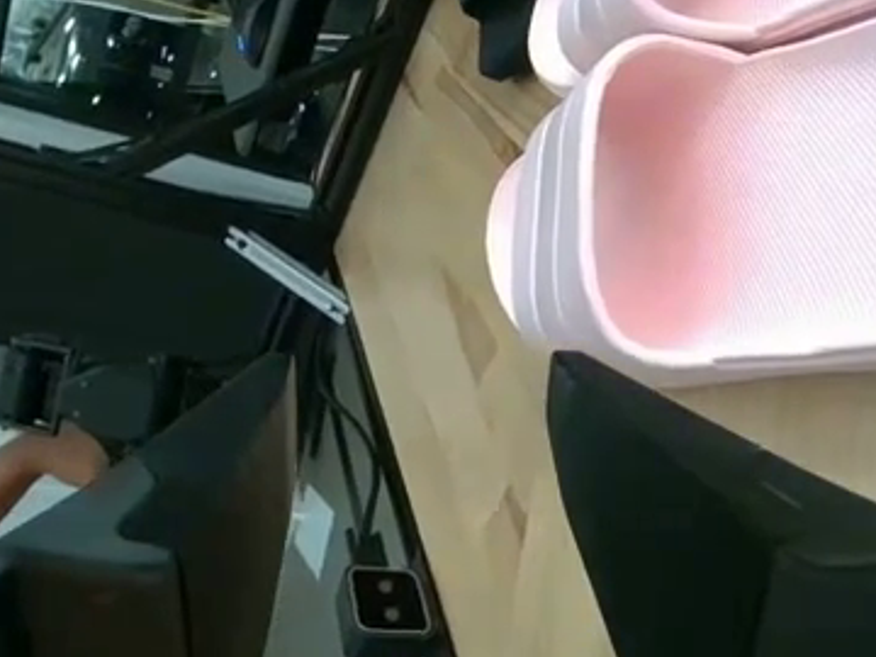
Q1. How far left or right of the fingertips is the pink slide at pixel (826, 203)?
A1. 11 cm right

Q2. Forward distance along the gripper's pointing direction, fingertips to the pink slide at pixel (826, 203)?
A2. Around 9 cm

